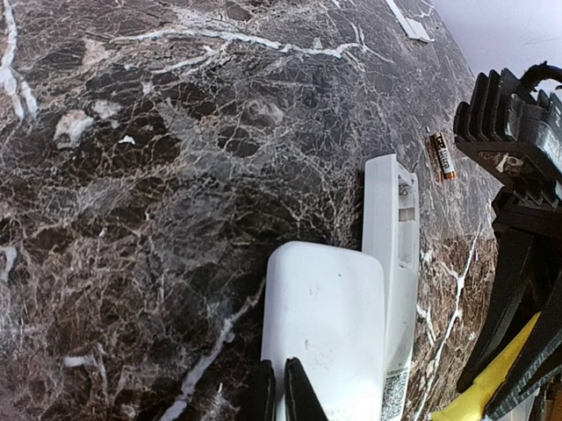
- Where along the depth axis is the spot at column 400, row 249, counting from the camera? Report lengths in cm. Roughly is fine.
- About 15 cm
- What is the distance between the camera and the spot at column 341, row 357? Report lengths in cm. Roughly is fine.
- About 11 cm
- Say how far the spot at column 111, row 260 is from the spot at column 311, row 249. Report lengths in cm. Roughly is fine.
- About 7 cm
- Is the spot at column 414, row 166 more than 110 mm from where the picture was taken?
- Yes
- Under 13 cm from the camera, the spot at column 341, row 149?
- No
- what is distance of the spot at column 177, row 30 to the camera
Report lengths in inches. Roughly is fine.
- About 5 in
